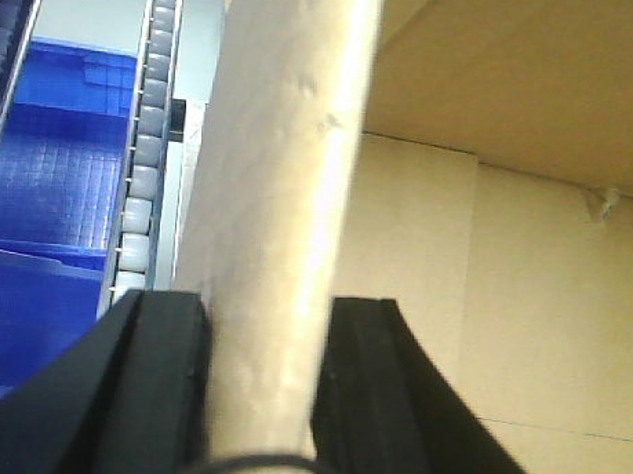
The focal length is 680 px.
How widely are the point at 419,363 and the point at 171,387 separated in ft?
0.12

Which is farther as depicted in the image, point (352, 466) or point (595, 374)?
point (595, 374)

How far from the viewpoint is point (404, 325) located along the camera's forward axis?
0.355ft

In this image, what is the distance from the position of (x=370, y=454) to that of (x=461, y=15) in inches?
7.53

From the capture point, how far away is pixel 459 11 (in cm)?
23.5

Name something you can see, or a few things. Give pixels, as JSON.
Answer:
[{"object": "thin black cable", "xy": [243, 467]}]

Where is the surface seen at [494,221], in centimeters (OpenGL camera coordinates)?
(9.3, 0.9, -37.1)

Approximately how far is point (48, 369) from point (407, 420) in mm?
47

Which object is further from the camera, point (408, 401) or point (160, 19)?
point (160, 19)

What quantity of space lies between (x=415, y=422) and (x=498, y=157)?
0.29m

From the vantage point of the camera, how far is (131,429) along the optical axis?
0.08m

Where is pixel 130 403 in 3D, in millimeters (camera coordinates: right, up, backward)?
(-24, -22, -88)

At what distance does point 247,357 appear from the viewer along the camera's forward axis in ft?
0.29

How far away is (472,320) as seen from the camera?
0.36 metres

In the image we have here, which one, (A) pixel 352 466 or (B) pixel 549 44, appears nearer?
(A) pixel 352 466

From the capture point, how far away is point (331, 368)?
0.323 feet

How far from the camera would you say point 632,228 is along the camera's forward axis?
1.303 ft

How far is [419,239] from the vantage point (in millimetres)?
348
